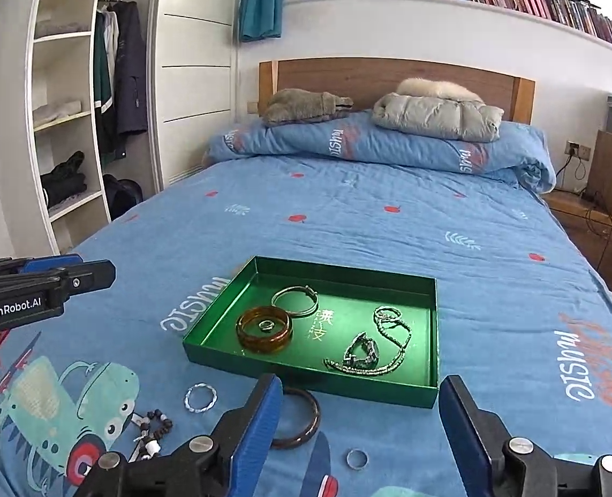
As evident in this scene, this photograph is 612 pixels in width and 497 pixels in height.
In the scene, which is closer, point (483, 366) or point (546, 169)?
point (483, 366)

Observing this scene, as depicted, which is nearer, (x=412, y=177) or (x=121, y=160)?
(x=412, y=177)

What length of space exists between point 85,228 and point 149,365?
1427 mm

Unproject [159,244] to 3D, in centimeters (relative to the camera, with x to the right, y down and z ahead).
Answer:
(-34.2, -1.8, 71.8)

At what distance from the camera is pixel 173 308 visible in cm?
48.7

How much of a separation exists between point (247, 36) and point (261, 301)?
1.86 m

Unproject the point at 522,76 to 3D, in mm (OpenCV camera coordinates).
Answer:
(1113, -1005, 1344)

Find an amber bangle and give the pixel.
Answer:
[265,337]

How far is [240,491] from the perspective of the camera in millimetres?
59

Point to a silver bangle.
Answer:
[295, 300]

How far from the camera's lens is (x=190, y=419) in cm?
31.1

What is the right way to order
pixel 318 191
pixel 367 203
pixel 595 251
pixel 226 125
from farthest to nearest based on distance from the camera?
1. pixel 226 125
2. pixel 595 251
3. pixel 318 191
4. pixel 367 203

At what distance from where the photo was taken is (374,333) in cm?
41.5

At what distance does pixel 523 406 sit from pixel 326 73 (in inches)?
73.76

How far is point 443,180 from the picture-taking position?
1151 millimetres

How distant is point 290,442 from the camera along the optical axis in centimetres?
27.3

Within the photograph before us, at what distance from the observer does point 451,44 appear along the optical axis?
1.43m

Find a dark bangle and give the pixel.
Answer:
(300, 425)

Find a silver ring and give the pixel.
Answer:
(357, 459)

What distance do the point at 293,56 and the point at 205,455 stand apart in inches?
83.11

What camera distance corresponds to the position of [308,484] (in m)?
0.24

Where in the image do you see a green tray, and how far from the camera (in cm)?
(300, 376), 33.2 cm

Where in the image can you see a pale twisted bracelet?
(201,399)
